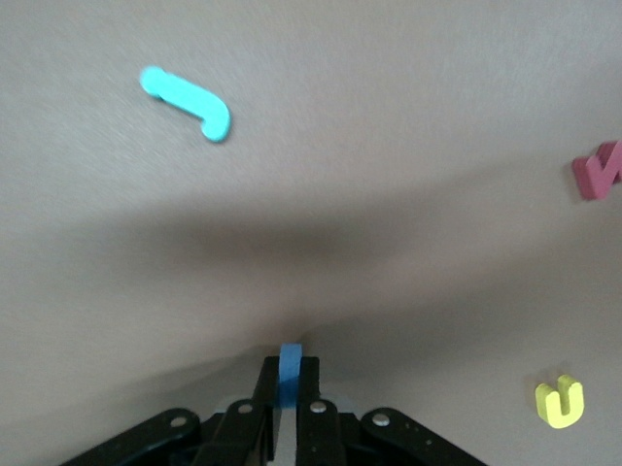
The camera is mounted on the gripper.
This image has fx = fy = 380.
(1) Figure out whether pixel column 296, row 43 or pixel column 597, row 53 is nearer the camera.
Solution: pixel column 296, row 43
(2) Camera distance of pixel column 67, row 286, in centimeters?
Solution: 14.1
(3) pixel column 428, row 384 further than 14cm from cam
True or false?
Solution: True.
